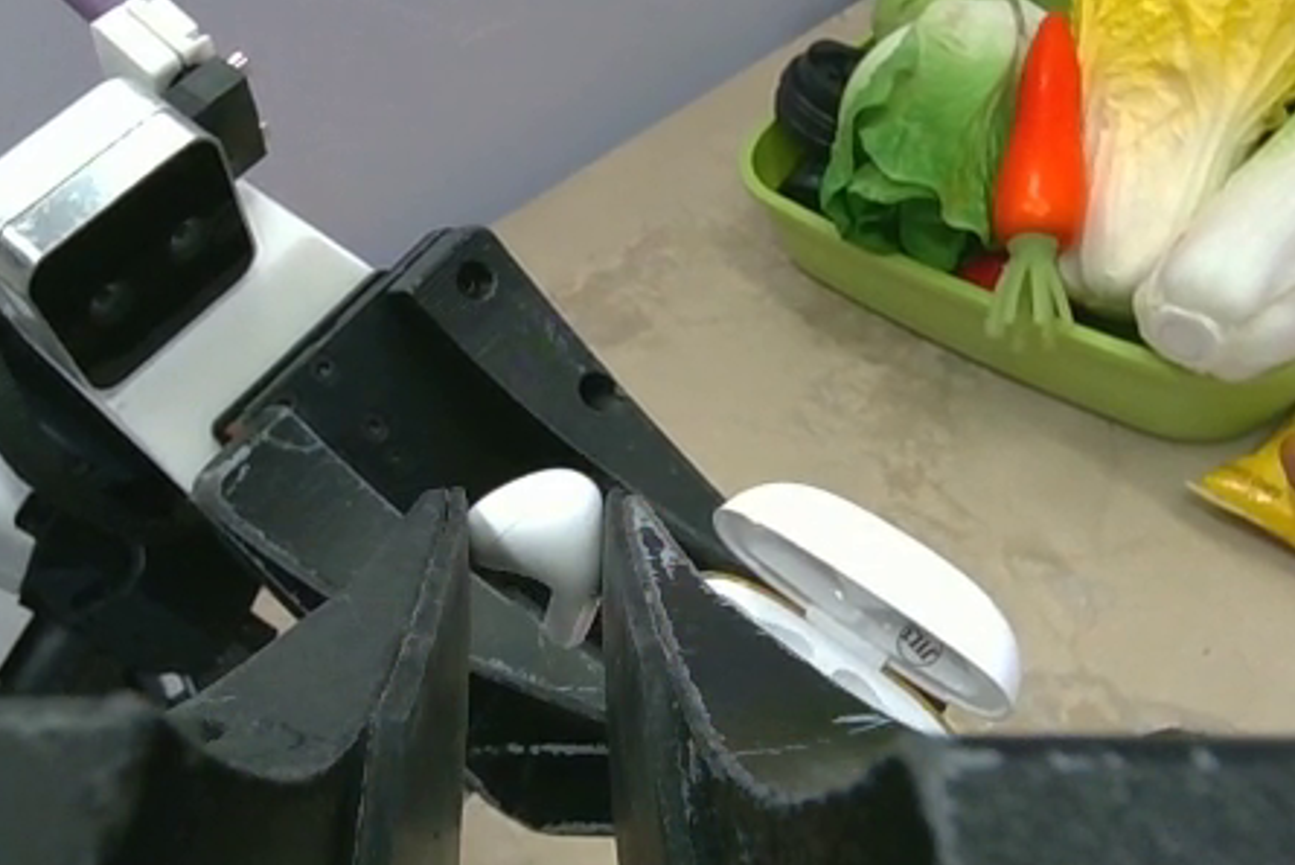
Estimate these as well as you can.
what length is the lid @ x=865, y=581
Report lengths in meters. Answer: Roughly 0.051 metres.
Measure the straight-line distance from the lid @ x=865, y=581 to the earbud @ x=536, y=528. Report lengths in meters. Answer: Roughly 0.060 metres.
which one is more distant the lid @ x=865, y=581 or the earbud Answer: The lid.
